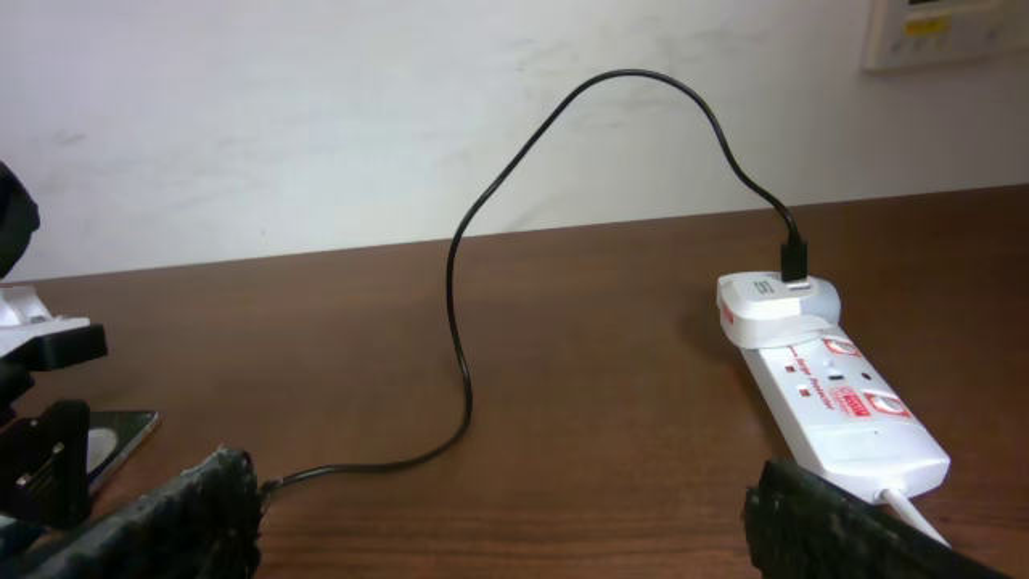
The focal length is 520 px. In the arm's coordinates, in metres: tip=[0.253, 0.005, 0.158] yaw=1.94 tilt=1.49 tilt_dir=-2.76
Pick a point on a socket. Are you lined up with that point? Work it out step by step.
Socket: pixel (828, 394)
Spot straight below the gripper: below the image
Gap right in the image ≈ 0.162 m
Gap up in the image ≈ 0.163 m
Image right, in the arm's axes = (cos(yaw), sin(yaw)) = (cos(1.94), sin(1.94)) = (-0.361, 0.933)
Image up, in the arm's axes = (-sin(yaw), cos(yaw)) = (-0.933, -0.361)
Move = gap right × image right + gap up × image up = 0.162 × (-0.361, 0.933) + 0.163 × (-0.933, -0.361) = (-0.211, 0.092) m
Target = tip + move = (0.253, 0.005) + (-0.211, 0.092) = (0.042, 0.097) m
Length of the move = √((-0.211)² + 0.092²) = 0.230 m
Lined up (within 0.02 m)? 0.230 ≥ 0.02, so no
